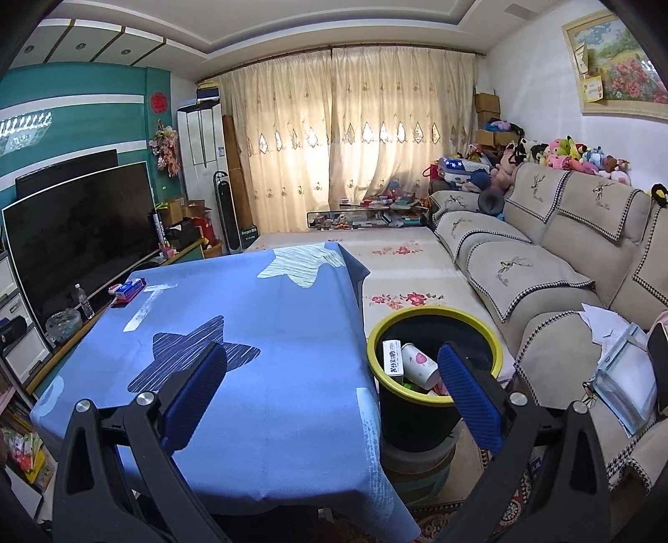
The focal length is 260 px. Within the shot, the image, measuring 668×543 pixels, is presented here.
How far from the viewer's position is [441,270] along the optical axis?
163.3 cm

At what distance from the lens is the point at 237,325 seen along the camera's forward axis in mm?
416

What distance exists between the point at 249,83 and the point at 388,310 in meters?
2.99

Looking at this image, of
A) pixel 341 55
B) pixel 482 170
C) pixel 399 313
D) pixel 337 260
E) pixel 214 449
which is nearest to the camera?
pixel 214 449

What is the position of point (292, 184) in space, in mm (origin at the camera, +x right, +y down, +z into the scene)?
(-470, -1057, 2912)

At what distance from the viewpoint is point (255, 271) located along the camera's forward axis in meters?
0.60

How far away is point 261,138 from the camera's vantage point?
267.6 cm

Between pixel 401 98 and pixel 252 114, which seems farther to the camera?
pixel 252 114

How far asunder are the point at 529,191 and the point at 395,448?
1.95 metres

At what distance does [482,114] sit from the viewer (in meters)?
2.10

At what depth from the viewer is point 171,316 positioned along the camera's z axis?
0.45 metres

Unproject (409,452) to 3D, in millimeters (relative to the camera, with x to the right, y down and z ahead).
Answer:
(165, 380, 428)

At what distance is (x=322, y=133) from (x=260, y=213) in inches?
48.99

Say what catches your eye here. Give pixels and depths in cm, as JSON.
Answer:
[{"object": "paper cup", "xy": [419, 364], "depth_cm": 44.5}, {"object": "sofa", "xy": [542, 267], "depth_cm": 90.6}, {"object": "trash bin", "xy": [434, 326], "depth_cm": 48.2}, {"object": "white carton", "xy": [392, 358], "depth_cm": 39.1}]

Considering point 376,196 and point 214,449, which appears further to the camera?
point 376,196

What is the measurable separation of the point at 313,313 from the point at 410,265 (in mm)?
1450

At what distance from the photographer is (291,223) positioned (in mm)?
3104

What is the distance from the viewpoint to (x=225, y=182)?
2.38m
